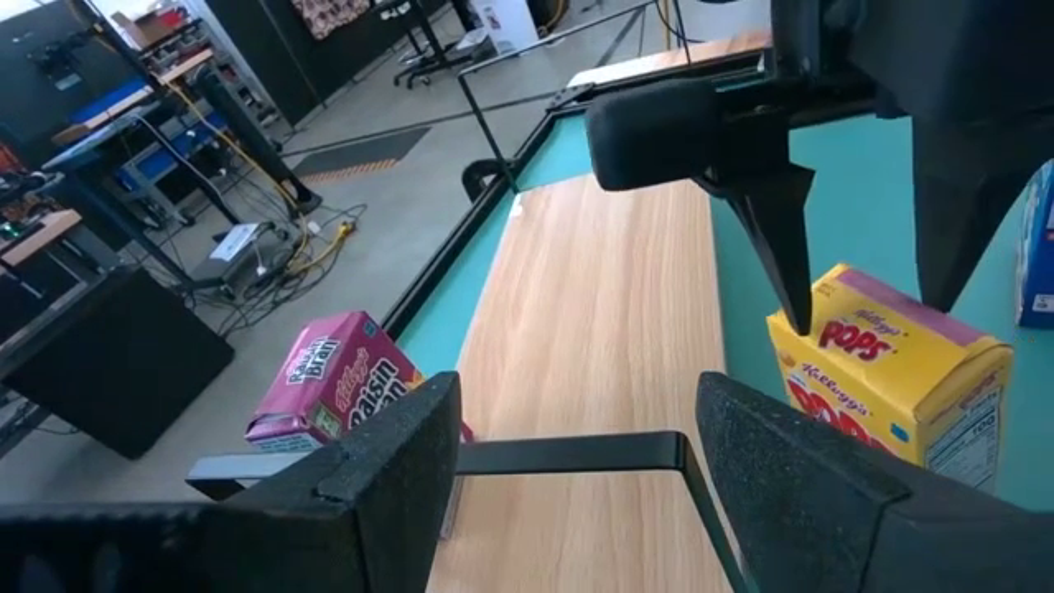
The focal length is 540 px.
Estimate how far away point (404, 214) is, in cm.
293.0
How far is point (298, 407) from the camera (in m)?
0.235
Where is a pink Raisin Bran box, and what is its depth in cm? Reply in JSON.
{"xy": [346, 373], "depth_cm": 25.8}
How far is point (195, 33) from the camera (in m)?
4.586
